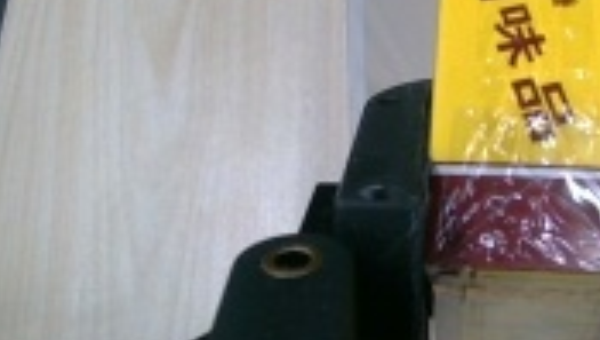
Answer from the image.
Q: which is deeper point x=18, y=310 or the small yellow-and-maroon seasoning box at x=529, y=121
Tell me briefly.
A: Farther: point x=18, y=310
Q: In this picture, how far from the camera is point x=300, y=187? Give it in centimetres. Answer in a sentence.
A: Point x=300, y=187 sits about 25.1 cm away.
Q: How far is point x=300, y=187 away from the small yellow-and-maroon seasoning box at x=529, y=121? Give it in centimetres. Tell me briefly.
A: About 17.2 cm apart.
